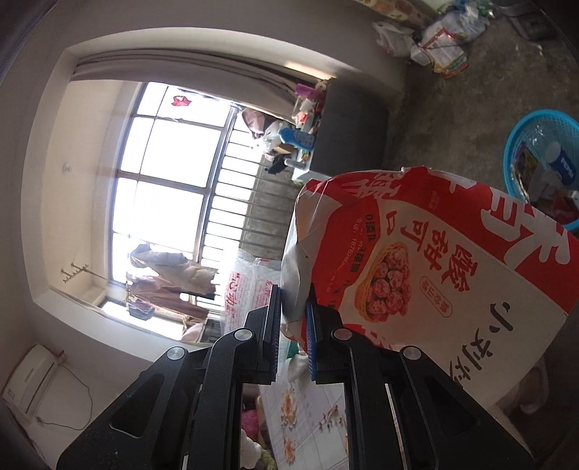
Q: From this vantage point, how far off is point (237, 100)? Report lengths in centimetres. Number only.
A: 117.3
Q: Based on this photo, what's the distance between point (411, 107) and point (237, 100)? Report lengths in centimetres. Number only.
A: 102.3
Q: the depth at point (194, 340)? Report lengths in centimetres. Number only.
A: 201.0
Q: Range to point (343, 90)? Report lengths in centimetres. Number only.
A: 104.6
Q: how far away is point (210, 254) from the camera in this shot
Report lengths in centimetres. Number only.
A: 247.3
